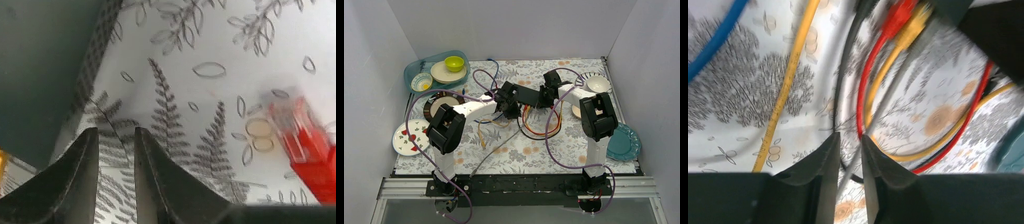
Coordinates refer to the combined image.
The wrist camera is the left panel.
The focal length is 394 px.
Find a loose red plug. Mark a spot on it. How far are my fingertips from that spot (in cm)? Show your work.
Where the fingertips would meet: pixel (115, 137), depth: about 14.9 cm
Loose red plug: pixel (311, 154), depth: about 12.1 cm
Forward = object depth - fingertip depth = 12.1 - 14.9 = -2.8 cm
Right of the fingertips: about 6.1 cm
Down from the fingertips: about 0.2 cm
Straight-line distance = sqrt(forward^2 + right^2 + down^2) = sqrt((-2.8)^2 + 6.1^2 + 0.2^2) = 6.7 cm
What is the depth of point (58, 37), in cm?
11.5
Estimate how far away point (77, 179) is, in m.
0.098
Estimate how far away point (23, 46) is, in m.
0.120
